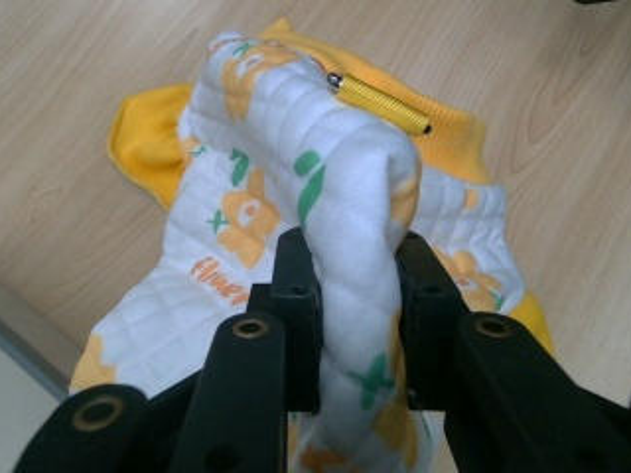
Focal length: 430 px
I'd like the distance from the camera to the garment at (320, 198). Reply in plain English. The garment at (320, 198) sits 86 mm from the camera.
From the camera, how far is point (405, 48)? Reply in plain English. As far as I can tell, point (405, 48) is 333 mm from the camera.
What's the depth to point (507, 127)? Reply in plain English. The range from the camera to point (507, 127) is 311 mm.
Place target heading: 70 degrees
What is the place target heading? The place target heading is 70 degrees.
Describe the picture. A black gripper is pinching a white quilted garment with yellow trim and a flower print, which lies on a light wood-grain surface with a ribbed yellow cylinder on top of it.
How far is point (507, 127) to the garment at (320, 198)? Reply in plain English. The distance from point (507, 127) to the garment at (320, 198) is 273 mm.
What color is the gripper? The gripper is black.
